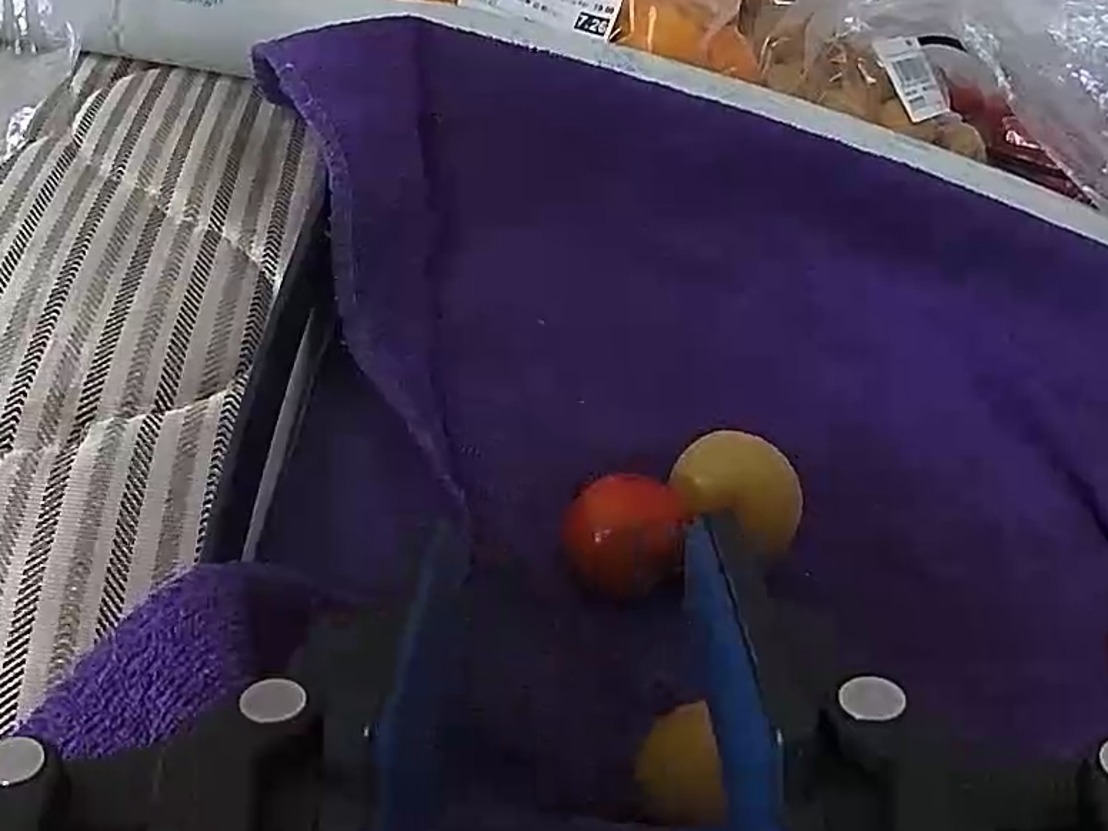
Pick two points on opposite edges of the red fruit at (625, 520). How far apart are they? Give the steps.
Real span: about 2.3 cm
Edges: (607, 596), (637, 474)
Span in pixels = sqrt((637 - 607)^2 + (596 - 474)^2) = 126 px
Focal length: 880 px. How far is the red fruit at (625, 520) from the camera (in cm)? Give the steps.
Depth = focal length * real span / span in pixels = 880 * 2.3 / 126 = 16.1 cm
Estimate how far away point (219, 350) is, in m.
0.182
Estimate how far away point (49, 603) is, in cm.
12.8
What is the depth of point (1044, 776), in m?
0.066
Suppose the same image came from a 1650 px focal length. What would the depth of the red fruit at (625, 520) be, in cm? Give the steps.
Depth = focal length * real span / span in pixels = 1650 * 2.3 / 126 = 30.1 cm
